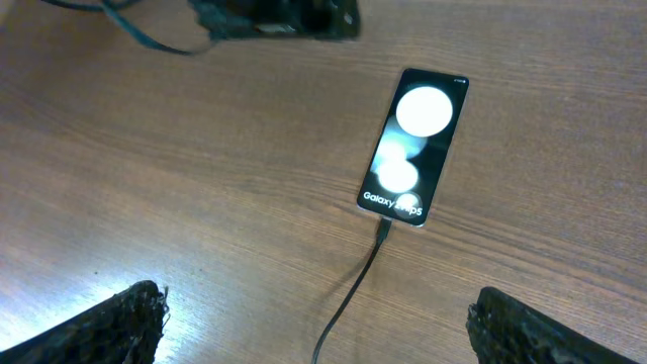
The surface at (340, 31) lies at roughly 25cm from the camera.
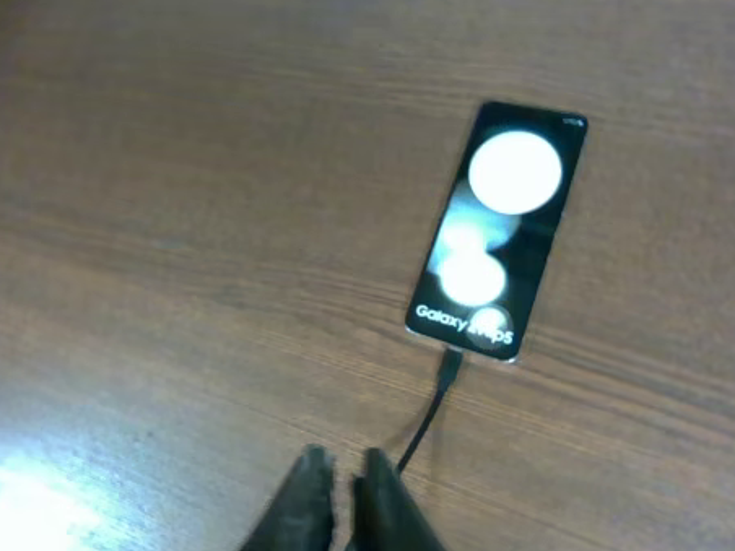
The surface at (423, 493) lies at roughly 30cm from the camera.
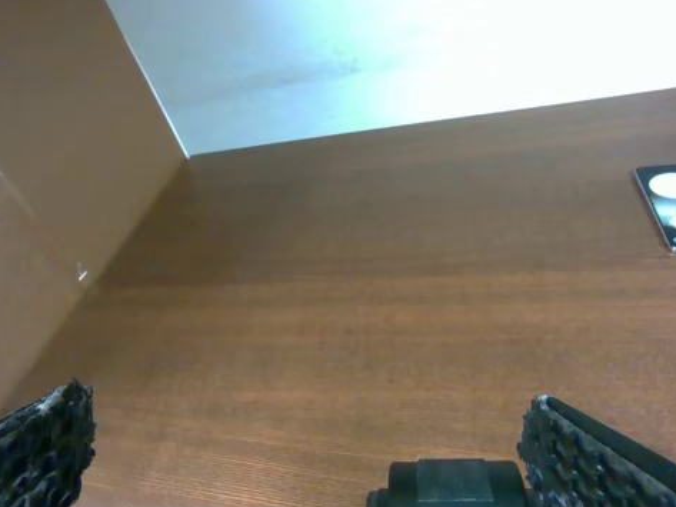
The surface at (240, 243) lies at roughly 72cm from the camera.
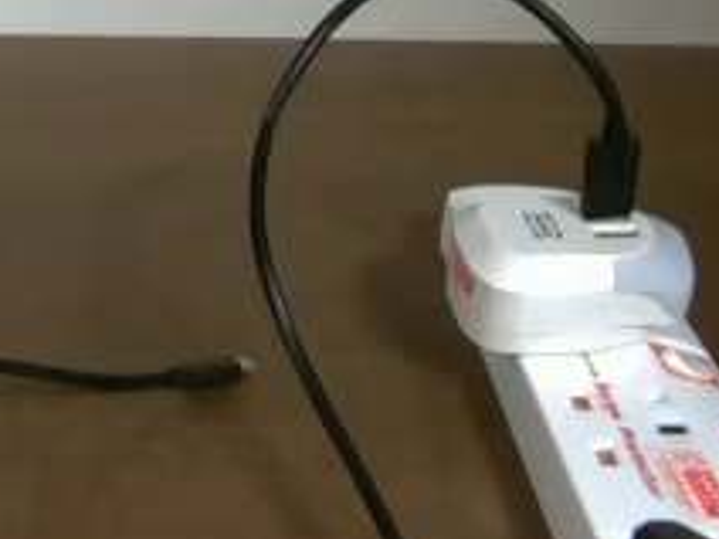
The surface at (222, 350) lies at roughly 39cm from the camera.
